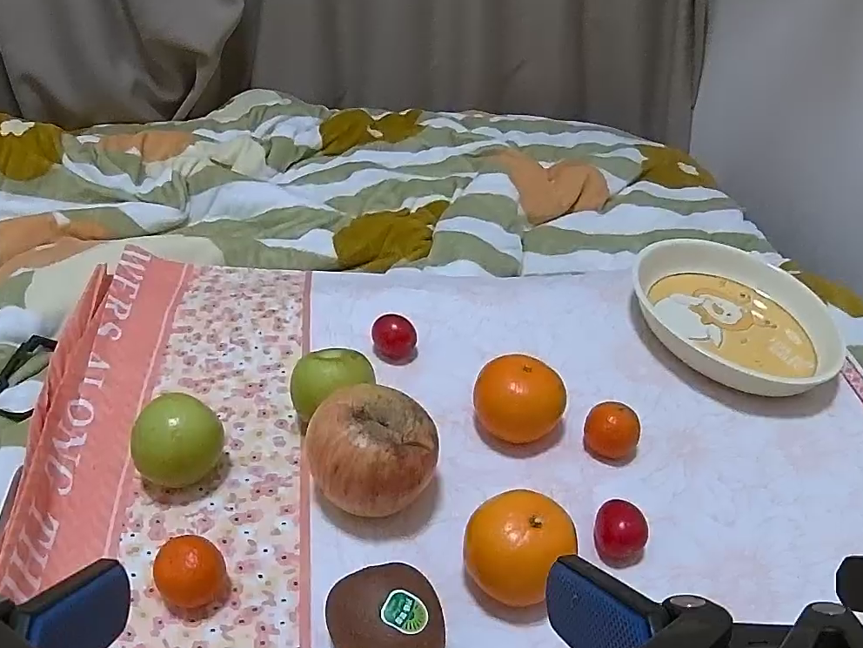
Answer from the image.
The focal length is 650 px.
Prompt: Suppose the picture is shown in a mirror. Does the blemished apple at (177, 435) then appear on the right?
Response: yes

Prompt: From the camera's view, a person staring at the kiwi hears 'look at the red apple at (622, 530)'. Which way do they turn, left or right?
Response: right

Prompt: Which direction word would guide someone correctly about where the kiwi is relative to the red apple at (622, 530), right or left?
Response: left

